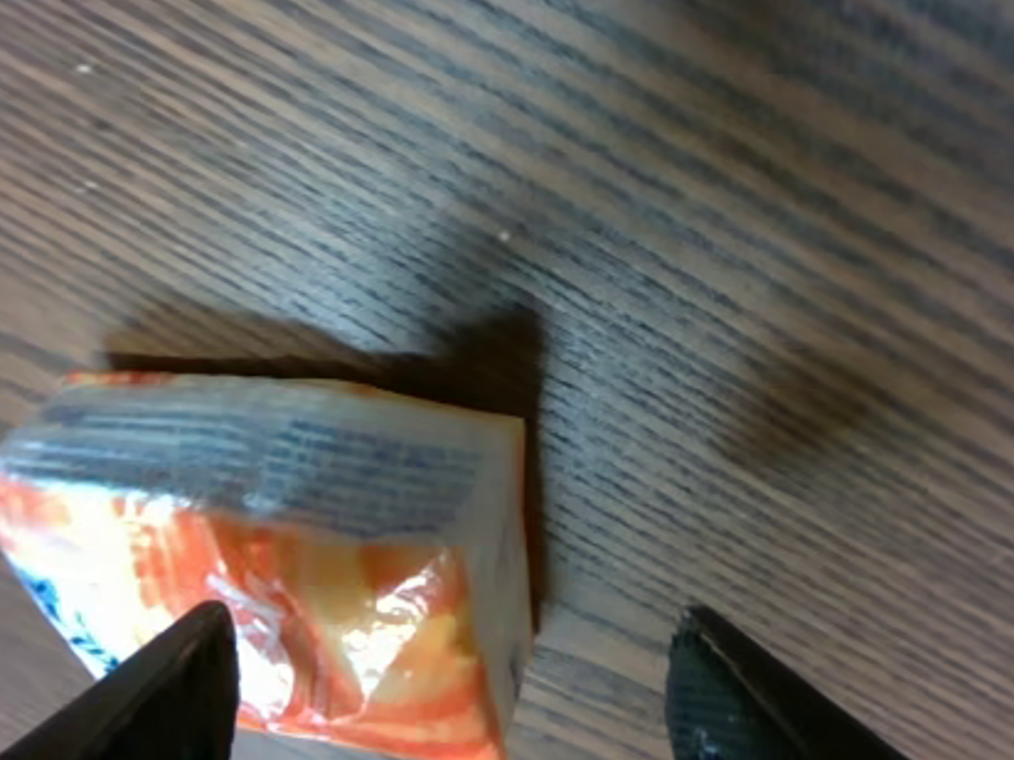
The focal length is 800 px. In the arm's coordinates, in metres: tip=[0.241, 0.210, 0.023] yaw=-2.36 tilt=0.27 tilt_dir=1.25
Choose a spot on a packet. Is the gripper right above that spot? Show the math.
Packet: at (294, 498)
Spot straight below the gripper: (453, 627)
Gap right in the picture ~ -0.022 m
Gap up in the picture ~ 0.012 m
Picture right, in the arm's axes = (cos(yaw), sin(yaw)) = (cos(-2.36), sin(-2.36)) = (-0.710, -0.704)
Picture up, in the arm's axes = (-sin(yaw), cos(yaw)) = (0.704, -0.710)
Move = gap right * picture right + gap up * picture up = -0.022 * (-0.710, -0.704) + 0.012 * (0.704, -0.710) = (0.024, 0.007) m
New position = tip + move = (0.241, 0.210) + (0.024, 0.007) = (0.265, 0.217) m
Distance to move = sqrt(0.024**2 + 0.007**2) = 0.025 m
Lined up (within 0.02 m)? 0.025 >= 0.02, so no
